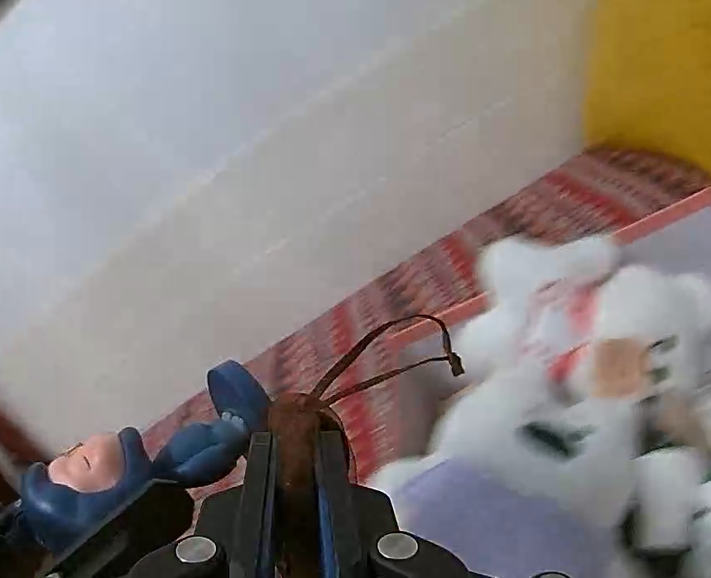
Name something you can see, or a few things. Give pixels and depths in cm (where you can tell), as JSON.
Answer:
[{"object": "plush toy", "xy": [539, 390], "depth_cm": 35.1}, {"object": "blue figurine", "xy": [108, 479]}]

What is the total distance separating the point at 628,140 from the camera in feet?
2.469

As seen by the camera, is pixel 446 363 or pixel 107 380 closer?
pixel 446 363

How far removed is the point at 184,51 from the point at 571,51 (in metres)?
0.691

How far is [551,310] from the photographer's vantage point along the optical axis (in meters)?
0.384

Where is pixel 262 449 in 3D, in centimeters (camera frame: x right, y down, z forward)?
(-2.0, 3.5, 10.6)

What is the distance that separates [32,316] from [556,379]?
0.997 meters

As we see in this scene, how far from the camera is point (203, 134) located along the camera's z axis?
2.703 ft

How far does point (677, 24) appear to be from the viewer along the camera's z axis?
57.6 centimetres

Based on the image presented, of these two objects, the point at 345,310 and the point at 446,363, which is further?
the point at 345,310

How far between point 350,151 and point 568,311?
572mm

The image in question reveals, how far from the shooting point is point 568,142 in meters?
0.889

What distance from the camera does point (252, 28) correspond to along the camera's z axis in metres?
0.761

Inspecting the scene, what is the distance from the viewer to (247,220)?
892 mm

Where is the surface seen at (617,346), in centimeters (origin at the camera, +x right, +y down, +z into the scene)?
(20.0, 4.0, 34.9)

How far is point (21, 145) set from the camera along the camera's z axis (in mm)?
779

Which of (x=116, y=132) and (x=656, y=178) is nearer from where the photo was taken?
(x=656, y=178)

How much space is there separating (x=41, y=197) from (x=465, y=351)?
825 mm
